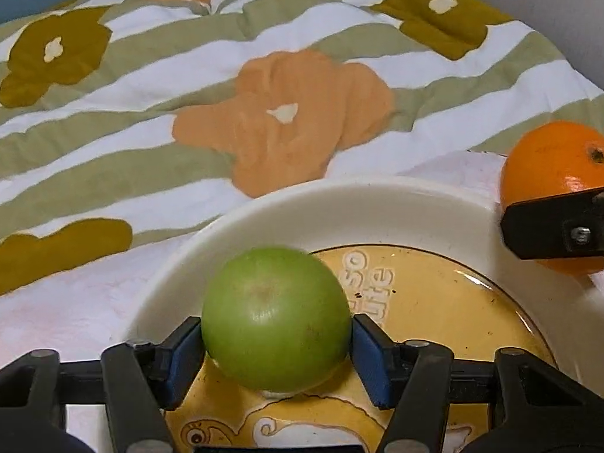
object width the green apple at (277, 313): 4.7 centimeters.
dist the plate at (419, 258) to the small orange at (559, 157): 8.0 centimeters.
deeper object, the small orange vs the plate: The plate.
